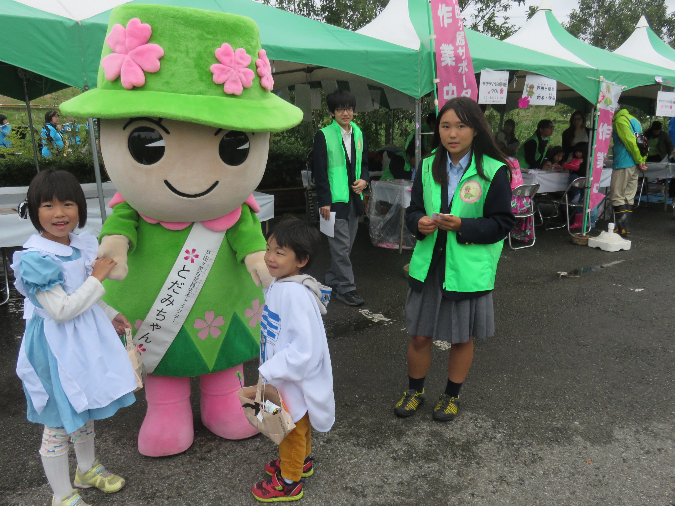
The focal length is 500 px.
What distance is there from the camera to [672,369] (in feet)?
11.4

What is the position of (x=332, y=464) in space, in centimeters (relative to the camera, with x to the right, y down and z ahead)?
(-3, 103, 246)

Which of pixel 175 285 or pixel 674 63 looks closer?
pixel 175 285

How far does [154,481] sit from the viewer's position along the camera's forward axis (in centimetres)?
232

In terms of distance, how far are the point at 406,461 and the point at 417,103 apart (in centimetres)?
373

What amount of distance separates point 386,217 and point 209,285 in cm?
442

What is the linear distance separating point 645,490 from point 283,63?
590 cm

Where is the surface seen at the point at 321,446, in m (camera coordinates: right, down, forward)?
(-0.08, 1.00, 2.60)

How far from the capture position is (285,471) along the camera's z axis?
84.9 inches

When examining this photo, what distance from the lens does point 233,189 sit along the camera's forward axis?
2.21 metres

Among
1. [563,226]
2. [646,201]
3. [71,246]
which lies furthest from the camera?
[646,201]

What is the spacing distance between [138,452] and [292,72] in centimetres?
602

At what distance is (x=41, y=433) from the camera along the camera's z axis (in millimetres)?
2707

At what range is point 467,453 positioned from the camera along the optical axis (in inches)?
101

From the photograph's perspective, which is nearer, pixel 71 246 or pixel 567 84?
pixel 71 246

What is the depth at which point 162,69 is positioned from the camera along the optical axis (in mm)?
1998

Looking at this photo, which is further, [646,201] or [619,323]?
[646,201]

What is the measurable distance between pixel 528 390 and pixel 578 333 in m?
1.17

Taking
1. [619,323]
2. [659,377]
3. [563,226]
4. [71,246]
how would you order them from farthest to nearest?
[563,226], [619,323], [659,377], [71,246]

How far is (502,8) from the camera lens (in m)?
12.1

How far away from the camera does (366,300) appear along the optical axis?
4.85 metres

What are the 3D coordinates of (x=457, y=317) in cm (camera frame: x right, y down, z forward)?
(61, 33, 257)

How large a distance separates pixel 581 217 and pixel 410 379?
20.0 ft
